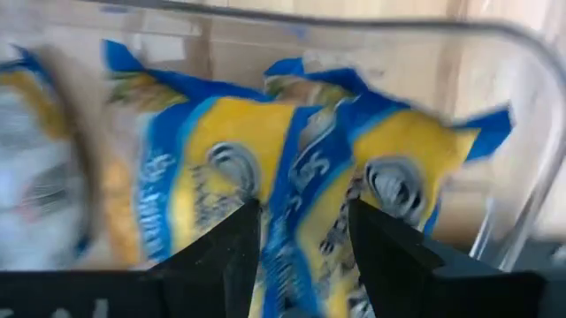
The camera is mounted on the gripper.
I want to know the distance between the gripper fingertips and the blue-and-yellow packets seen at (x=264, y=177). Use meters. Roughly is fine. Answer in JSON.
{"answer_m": 0.02}

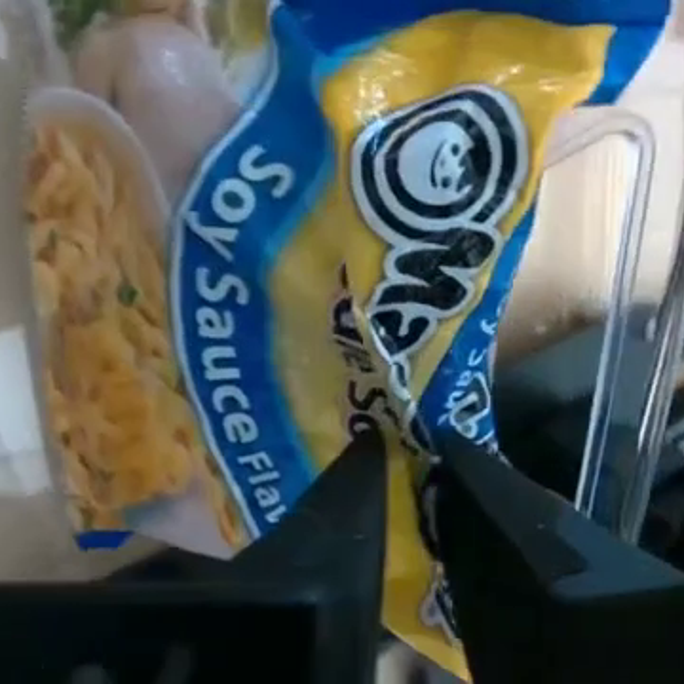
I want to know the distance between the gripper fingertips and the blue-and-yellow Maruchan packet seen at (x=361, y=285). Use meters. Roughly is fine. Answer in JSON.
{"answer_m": 0.04}

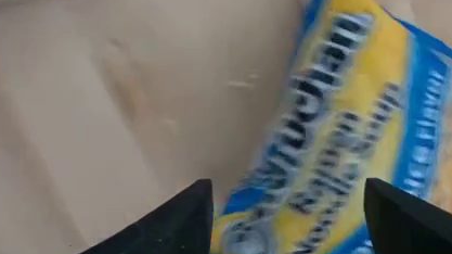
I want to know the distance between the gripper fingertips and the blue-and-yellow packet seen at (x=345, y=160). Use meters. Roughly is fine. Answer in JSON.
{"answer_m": 0.03}

